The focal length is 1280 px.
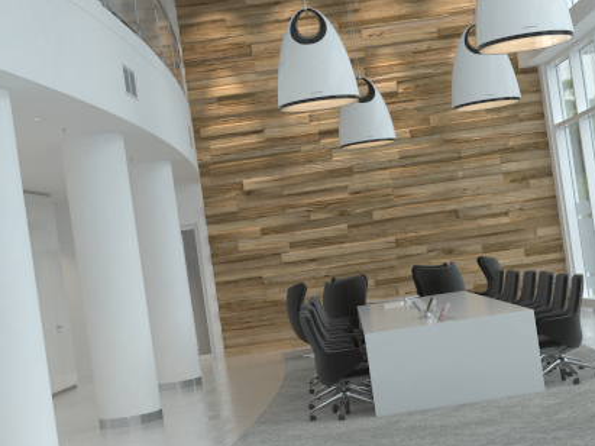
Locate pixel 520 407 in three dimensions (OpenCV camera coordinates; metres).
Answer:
(1.81, 1.50, 10.31)

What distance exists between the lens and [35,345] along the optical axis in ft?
32.8

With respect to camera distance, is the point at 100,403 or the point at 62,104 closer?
the point at 62,104

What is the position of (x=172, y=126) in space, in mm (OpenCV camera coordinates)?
(-1562, -1217, 16491)

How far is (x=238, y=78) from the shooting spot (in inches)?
894

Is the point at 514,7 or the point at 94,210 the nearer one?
the point at 514,7

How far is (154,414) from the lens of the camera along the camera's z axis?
1375 centimetres

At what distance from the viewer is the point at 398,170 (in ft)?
73.6

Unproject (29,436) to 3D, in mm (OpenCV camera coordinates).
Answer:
(-2002, 1608, 9866)

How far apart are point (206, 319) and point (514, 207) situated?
18.9 ft

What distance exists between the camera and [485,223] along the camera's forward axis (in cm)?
2232

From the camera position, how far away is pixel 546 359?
12403mm

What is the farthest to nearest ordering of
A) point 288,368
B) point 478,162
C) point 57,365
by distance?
point 478,162 > point 57,365 > point 288,368

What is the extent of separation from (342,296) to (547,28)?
788 cm

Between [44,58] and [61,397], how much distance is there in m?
9.56

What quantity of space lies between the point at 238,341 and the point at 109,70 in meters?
10.6

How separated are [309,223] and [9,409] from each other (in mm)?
13028

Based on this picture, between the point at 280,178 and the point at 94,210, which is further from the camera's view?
the point at 280,178

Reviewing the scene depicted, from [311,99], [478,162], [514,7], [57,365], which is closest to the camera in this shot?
[514,7]

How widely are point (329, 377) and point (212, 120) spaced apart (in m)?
11.9

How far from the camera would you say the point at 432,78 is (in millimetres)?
22468

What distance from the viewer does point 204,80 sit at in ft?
74.6

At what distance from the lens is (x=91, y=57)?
11950 mm
